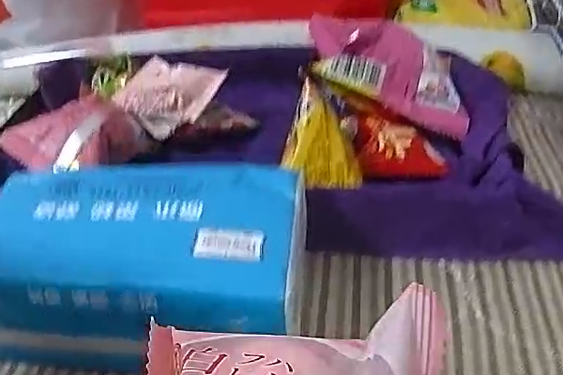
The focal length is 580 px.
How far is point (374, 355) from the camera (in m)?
0.11
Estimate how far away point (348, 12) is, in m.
0.46
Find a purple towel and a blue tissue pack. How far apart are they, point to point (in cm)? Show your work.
Purple towel: pixel (483, 212), depth ≈ 27.5 cm
Blue tissue pack: pixel (61, 271), depth ≈ 21.7 cm
Difference in the image plane ≈ 19.2 cm
Depth difference = 27.5 - 21.7 = 5.8 cm
Total distance = √(difference in the image plane² + depth difference²) = √(19.2² + 5.8²) = 20.1 cm
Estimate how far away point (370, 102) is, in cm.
34.0
